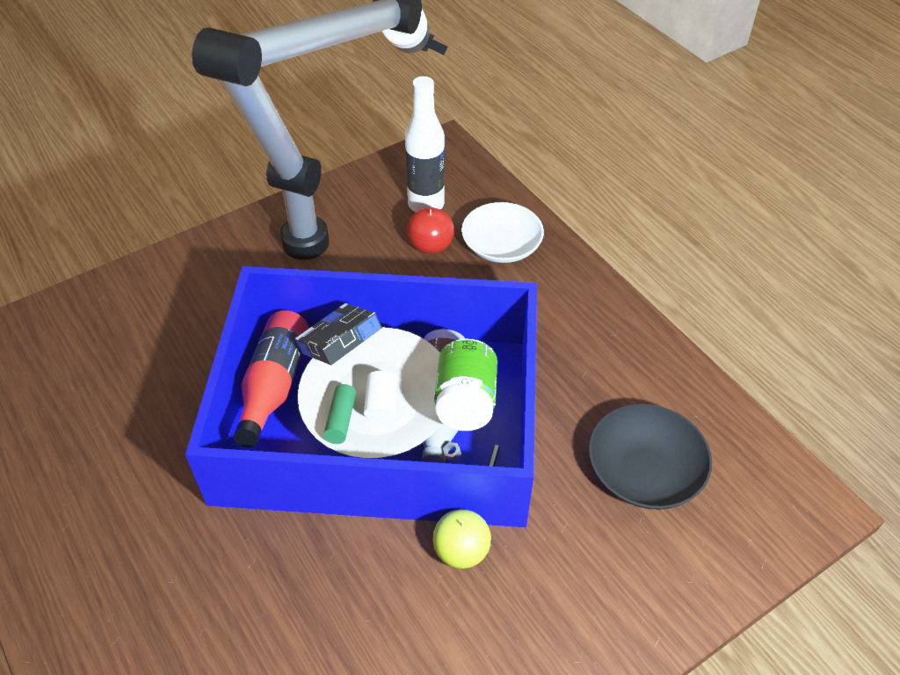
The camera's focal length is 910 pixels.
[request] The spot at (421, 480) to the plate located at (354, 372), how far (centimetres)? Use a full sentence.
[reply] The spot at (421, 480) and the plate located at (354, 372) are 21.0 centimetres apart.
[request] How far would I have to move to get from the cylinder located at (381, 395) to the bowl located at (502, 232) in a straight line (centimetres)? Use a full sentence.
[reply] Taking depth into account, the cylinder located at (381, 395) and the bowl located at (502, 232) are 43.3 centimetres apart.
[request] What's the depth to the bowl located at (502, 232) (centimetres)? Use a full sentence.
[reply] The distance from the camera to the bowl located at (502, 232) is 144.1 centimetres.
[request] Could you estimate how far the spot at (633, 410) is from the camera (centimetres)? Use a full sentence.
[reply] The scene depth at the spot at (633, 410) is 118.7 centimetres.
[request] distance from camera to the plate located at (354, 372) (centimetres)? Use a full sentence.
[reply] The z-distance from the camera to the plate located at (354, 372) is 119.4 centimetres.
